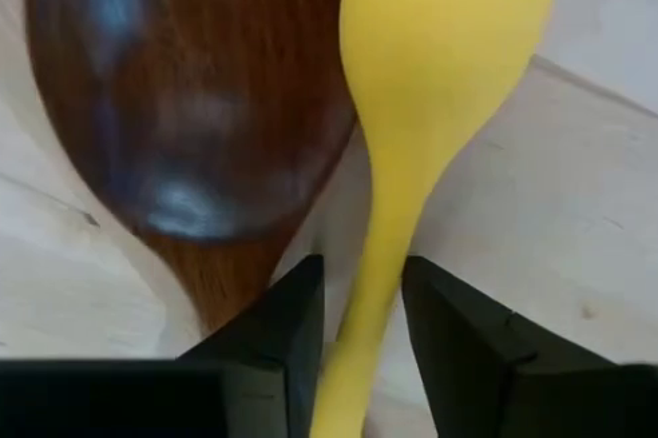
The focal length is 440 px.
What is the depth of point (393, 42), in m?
0.084
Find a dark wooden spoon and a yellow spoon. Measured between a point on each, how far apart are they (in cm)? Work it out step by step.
Dark wooden spoon: pixel (185, 104), depth ≈ 9.4 cm
Yellow spoon: pixel (433, 51), depth ≈ 8.4 cm
Offset in the image plane ≈ 5.2 cm
Depth offset = 9.4 - 8.4 = 1.0 cm
Total distance = √(offset in the image plane² + depth offset²) = √(5.2² + 1.0²) = 5.3 cm
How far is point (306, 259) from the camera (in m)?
0.099
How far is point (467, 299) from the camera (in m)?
0.077
